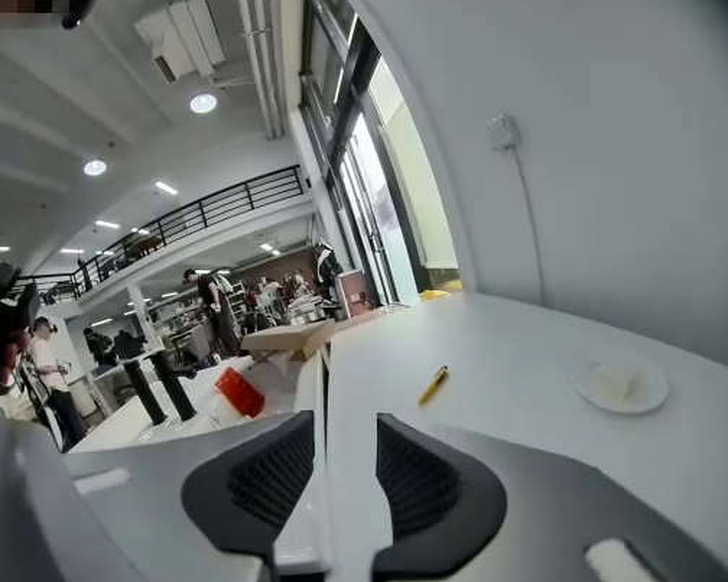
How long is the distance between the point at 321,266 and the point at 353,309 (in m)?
1.038

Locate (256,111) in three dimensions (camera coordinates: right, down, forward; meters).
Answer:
(-2.581, -4.561, 4.299)

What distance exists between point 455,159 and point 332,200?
387.0cm

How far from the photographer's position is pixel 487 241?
75.6 cm

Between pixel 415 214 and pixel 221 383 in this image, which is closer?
pixel 221 383

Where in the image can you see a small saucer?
[624,386]

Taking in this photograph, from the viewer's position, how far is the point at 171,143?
150.87 inches

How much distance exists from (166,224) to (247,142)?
306.0 centimetres

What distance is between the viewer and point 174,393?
14.51 inches

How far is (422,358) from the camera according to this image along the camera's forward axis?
1.539 ft

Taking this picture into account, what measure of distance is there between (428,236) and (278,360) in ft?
5.049

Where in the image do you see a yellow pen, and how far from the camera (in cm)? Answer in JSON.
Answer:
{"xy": [435, 383], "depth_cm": 35.3}

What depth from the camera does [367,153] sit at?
2157 millimetres

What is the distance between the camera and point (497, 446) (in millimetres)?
190

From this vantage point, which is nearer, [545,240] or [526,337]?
[526,337]

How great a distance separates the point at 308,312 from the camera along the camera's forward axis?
12.998ft

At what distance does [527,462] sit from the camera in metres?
0.157

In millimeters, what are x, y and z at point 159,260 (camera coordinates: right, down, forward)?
(-5313, -902, 4369)

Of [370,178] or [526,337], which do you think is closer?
[526,337]
